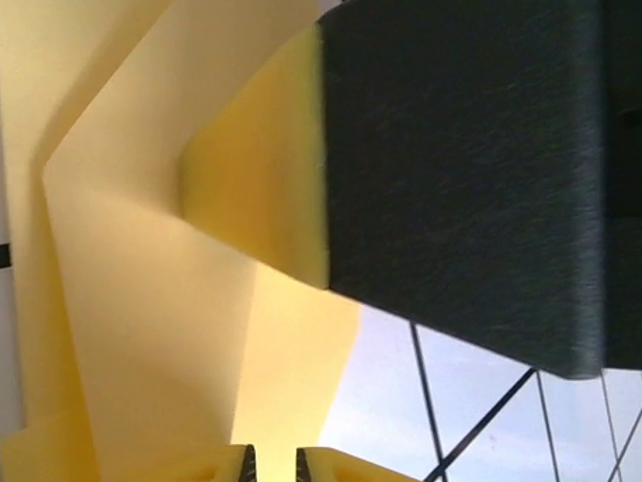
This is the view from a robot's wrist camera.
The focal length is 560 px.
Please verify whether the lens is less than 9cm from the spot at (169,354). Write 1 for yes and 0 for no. 0
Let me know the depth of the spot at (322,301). 15.3cm
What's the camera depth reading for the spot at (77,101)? 10.4cm
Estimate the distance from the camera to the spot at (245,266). 13.2cm
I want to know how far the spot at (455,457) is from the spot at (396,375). 4.8cm
